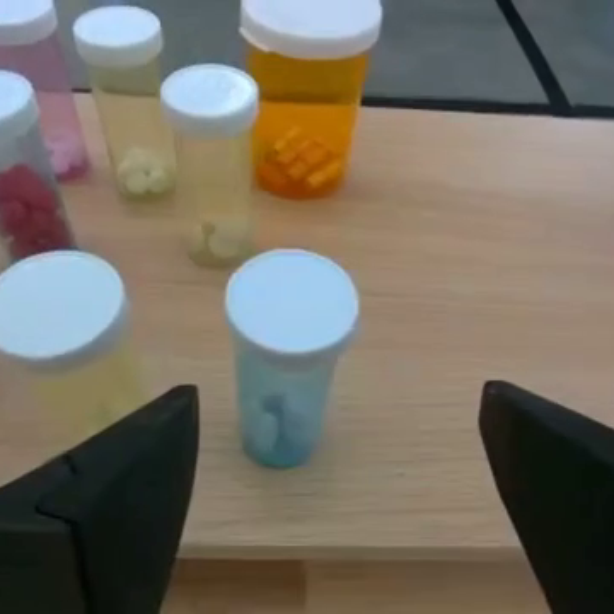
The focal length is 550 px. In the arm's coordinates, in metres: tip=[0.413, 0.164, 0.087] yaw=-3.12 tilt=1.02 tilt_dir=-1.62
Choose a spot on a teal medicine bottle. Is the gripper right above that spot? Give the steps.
Teal medicine bottle: at (289, 359)
Going straight down, the gripper lands at: (307, 494)
Gap right in the image ~ -0.012 m
Gap up in the image ~ 0.005 m
Image right, in the arm's axes = (cos(yaw), sin(yaw)) = (cos(-3.12), sin(-3.12)) = (-1.000, -0.022)
Image up, in the arm's axes = (-sin(yaw), cos(yaw)) = (0.022, -1.000)
Move = gap right * image right + gap up * image up = -0.012 * (-1.000, -0.022) + 0.005 * (0.022, -1.000) = (0.012, -0.005) m
Goal = tip + move = (0.413, 0.164) + (0.012, -0.005) = (0.425, 0.159) m
Length of the move = sqrt(0.012**2 + (-0.005)**2) = 0.013 m
Lined up (within 0.02 m)? 0.013 < 0.02, so yes
